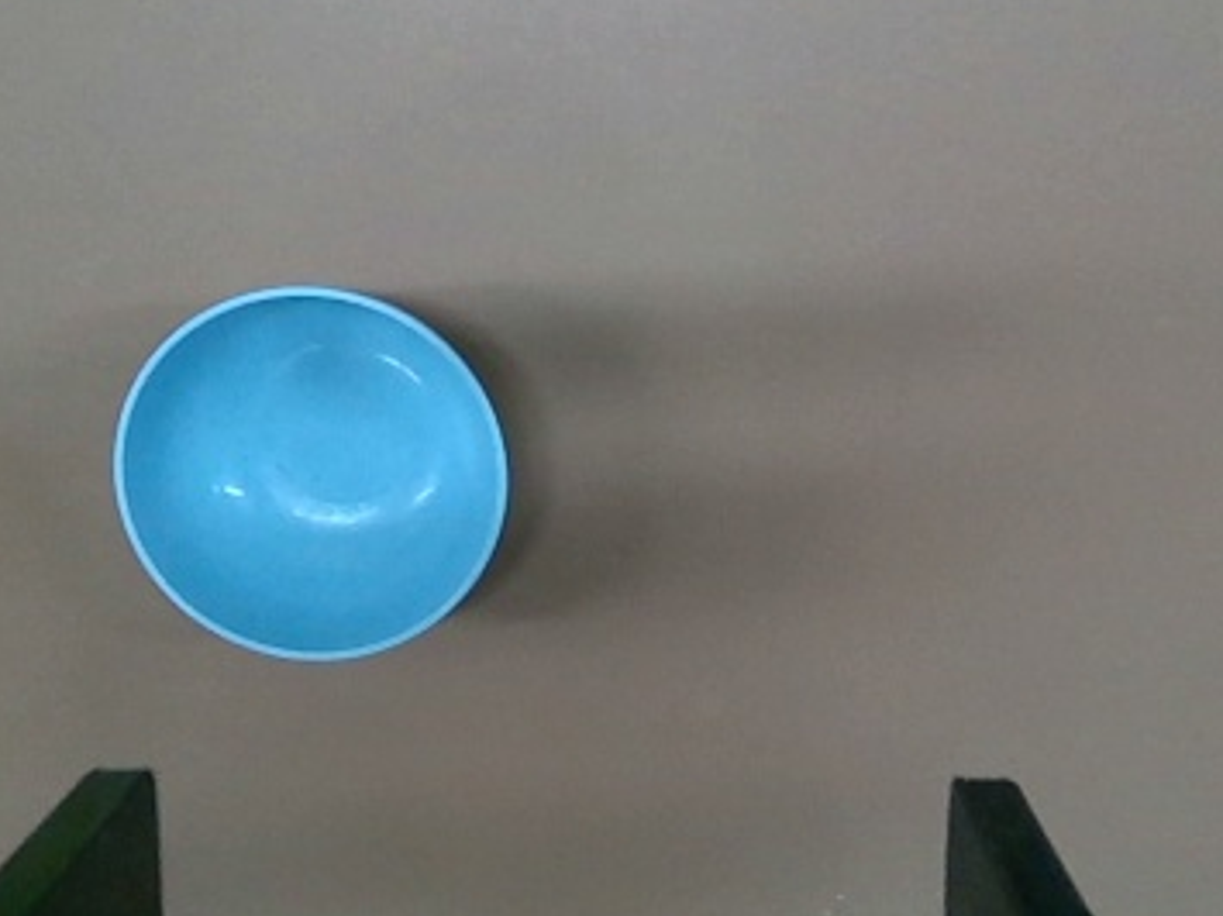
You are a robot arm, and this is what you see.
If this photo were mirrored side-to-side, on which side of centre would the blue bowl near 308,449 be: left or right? right
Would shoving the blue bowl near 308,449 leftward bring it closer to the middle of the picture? no
